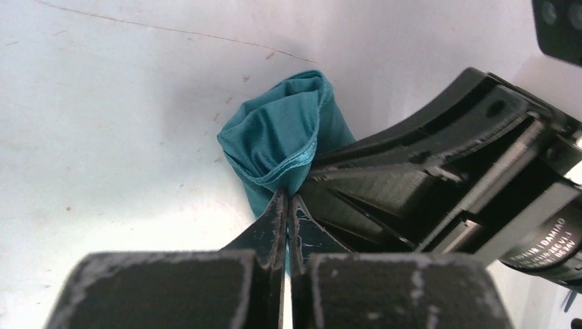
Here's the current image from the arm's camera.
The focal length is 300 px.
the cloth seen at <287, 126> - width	6.6 cm
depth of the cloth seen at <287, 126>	15.0 cm
